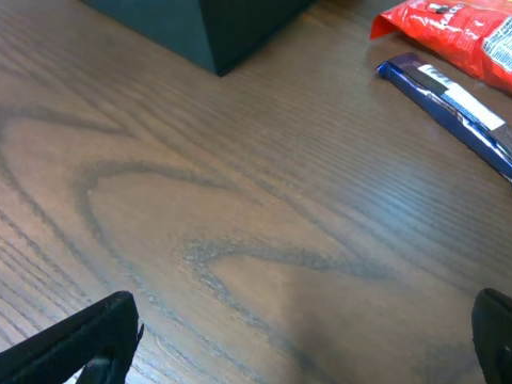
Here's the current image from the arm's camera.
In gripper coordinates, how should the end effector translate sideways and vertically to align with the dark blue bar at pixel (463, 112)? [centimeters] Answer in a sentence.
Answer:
In the gripper's frame, pointing the fingers straight at the dark blue bar at pixel (463, 112) calls for a shift of 10.8 centimeters to the right and 2.3 centimeters up.
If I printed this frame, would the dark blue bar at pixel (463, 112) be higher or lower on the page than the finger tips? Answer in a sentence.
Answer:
In the frame, the dark blue bar at pixel (463, 112) appears higher than the finger tips.
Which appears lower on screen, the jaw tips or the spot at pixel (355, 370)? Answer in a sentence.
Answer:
The spot at pixel (355, 370) is lower in the picture.
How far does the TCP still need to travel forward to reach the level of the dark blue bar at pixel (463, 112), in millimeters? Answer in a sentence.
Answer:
For the fingertips to be even with the dark blue bar at pixel (463, 112), the arm must advance 160 millimeters.
